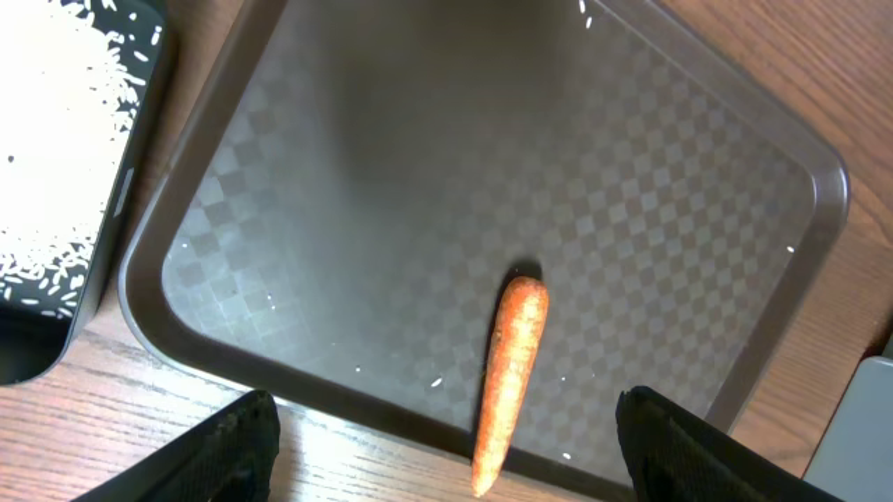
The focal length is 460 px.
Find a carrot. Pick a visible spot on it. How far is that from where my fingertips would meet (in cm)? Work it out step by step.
Where the fingertips would meet: pixel (445, 412), depth ~ 9.5 cm
Carrot: pixel (519, 326), depth ~ 26.6 cm
Forward = object depth - fingertip depth = 26.6 - 9.5 = 17.1 cm
Right of the fingertips ~ 4.2 cm
Down from the fingertips ~ 1.0 cm
Distance = sqrt(forward**2 + right**2 + down**2) = sqrt(17.1**2 + 4.2**2 + 1.0**2) = 17.6 cm
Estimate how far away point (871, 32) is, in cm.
32.3
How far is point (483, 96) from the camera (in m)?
0.259
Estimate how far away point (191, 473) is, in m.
0.065
